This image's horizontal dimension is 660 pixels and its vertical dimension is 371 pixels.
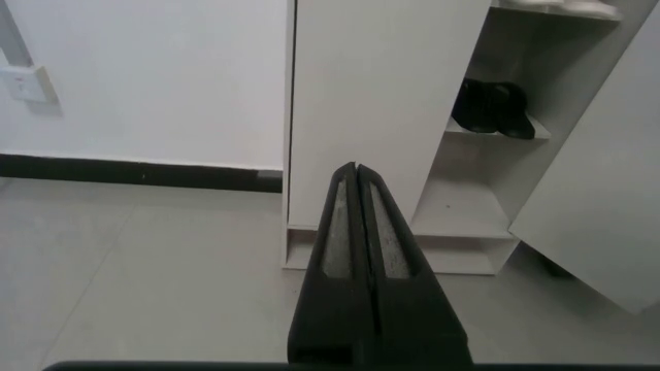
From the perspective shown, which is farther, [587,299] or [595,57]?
[587,299]

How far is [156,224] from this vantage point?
36.07 inches

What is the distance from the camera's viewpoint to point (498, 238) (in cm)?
89.0

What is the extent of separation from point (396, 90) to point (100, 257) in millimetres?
802

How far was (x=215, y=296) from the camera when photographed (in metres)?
0.785

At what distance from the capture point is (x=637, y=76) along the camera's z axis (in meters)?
0.543

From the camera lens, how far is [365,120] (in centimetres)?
58.7

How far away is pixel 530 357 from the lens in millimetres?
736

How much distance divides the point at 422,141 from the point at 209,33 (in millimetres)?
545

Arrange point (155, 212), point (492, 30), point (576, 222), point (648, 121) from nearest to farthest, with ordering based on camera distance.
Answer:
point (648, 121) < point (576, 222) < point (492, 30) < point (155, 212)

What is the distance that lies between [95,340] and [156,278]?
164mm

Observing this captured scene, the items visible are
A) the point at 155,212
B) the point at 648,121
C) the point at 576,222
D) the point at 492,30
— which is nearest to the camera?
the point at 648,121

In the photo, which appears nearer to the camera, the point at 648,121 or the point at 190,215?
the point at 648,121

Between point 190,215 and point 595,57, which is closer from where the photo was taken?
point 595,57

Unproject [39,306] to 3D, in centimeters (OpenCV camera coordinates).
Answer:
(-62.5, 25.4, 72.8)

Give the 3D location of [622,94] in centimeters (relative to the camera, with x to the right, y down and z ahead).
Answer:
(50.1, -16.2, 56.4)

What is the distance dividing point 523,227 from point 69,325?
1021 mm

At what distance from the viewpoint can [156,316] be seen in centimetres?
73.5

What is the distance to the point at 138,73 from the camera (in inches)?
32.51

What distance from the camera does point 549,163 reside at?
2.286 feet

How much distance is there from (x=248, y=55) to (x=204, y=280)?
1.818ft

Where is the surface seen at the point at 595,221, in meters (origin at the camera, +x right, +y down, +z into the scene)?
(0.531, 0.062, 0.658)

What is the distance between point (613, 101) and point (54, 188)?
53.44 inches
